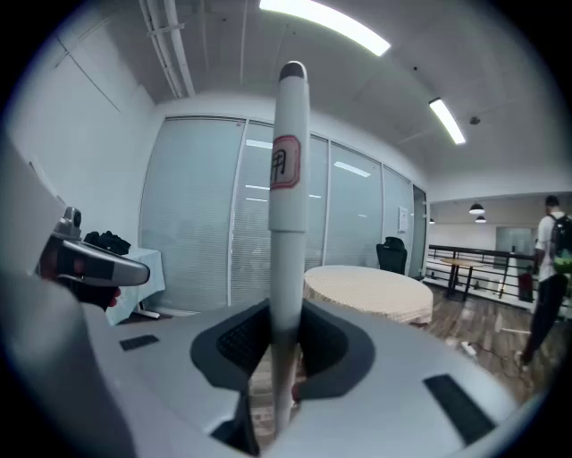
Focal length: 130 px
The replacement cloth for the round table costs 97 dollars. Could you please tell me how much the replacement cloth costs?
97 dollars
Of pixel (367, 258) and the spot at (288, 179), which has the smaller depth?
The spot at (288, 179) is closer to the camera.
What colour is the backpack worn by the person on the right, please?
Mostly black
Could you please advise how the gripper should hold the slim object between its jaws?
Grip it gently but firmly around the middle and keep it upright so that it doesn't slip.
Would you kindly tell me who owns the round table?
I'm sorry, but the photo can't show who owns the table.
